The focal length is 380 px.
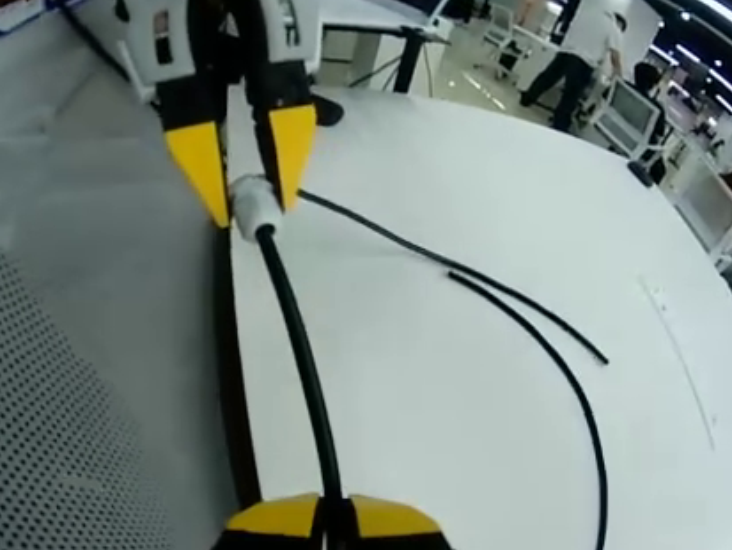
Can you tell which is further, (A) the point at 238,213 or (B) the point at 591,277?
(B) the point at 591,277

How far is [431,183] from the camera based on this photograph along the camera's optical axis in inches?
17.80

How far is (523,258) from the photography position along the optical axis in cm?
40.5

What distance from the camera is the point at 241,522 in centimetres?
7.5

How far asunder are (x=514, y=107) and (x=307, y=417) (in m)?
4.004

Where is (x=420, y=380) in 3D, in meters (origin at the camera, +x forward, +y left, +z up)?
(0.272, -0.042, -0.079)

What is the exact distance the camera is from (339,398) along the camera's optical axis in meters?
0.247

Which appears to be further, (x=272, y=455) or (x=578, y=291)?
(x=578, y=291)

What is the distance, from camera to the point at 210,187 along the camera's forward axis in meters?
0.143

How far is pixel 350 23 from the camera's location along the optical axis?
1.490ft

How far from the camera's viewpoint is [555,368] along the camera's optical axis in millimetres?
314

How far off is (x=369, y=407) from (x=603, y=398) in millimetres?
247

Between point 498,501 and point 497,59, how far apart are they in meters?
5.099

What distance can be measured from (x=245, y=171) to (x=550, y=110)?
14.323ft

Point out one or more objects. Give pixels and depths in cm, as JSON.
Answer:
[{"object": "gland", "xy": [249, 201], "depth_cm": 14.7}]

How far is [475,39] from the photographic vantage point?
421.5 cm

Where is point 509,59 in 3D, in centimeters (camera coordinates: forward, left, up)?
(392.6, -182.6, 278.9)
